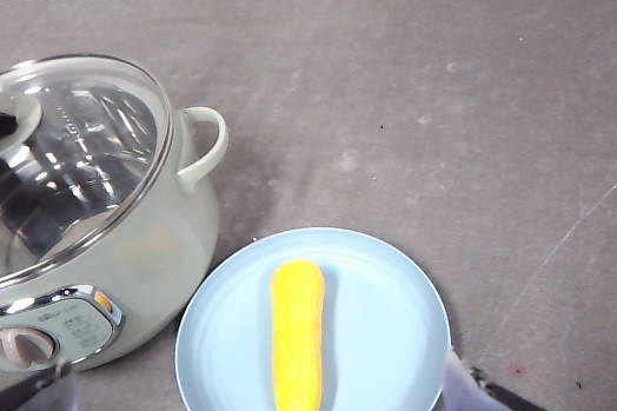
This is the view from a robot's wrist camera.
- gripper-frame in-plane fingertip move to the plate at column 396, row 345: 9.8 centimetres to the right, then 11.9 centimetres down.
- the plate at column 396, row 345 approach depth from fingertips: 23.0 centimetres.
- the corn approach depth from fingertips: 21.2 centimetres.
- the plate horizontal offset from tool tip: 9.8 centimetres to the right.
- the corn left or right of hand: Right.
